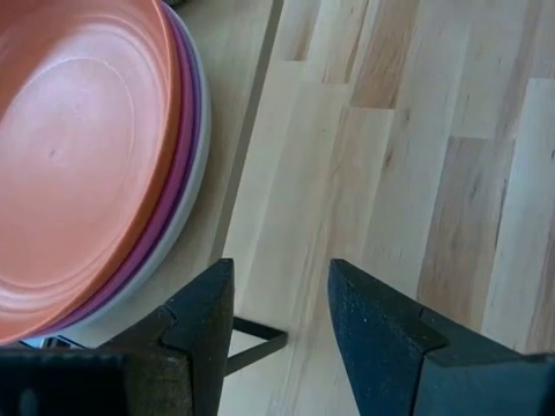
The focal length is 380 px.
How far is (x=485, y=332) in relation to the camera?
0.260 m

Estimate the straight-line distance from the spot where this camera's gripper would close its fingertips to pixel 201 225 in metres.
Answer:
0.094

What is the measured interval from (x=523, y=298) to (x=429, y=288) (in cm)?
5.7

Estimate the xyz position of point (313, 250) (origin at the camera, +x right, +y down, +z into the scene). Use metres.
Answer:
(0.030, 0.035, 0.316)

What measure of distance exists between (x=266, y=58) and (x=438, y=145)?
16.2 centimetres

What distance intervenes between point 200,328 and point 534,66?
327 mm

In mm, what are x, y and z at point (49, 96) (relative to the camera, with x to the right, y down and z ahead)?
(-134, -65, 210)

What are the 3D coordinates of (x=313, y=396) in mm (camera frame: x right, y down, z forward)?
(28, 146, 289)

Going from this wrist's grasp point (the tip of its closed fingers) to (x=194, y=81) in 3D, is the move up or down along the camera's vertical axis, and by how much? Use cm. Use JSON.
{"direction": "up", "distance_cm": 8.0}

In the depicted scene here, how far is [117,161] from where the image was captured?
0.179 metres

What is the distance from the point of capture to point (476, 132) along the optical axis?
292mm

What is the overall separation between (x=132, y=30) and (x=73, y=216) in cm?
9.9

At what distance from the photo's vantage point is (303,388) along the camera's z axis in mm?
293

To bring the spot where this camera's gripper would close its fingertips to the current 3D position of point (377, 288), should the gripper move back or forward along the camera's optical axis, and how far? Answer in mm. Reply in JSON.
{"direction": "back", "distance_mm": 24}

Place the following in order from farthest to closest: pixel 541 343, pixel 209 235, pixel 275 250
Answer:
pixel 275 250 → pixel 541 343 → pixel 209 235

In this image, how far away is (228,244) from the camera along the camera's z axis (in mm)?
346

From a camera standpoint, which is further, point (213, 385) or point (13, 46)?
point (13, 46)

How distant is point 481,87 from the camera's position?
29.8 centimetres

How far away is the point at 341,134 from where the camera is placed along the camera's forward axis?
331 mm

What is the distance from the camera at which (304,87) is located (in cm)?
35.5

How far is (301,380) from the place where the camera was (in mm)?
295

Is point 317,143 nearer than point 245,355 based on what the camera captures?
No

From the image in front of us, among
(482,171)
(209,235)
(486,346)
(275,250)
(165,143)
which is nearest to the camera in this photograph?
(486,346)

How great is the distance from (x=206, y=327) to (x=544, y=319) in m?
0.266

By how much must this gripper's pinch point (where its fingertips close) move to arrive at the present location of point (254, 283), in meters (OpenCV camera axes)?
(-0.023, 0.046, 0.219)

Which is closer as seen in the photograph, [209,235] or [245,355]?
[209,235]

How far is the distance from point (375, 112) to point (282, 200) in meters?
0.109
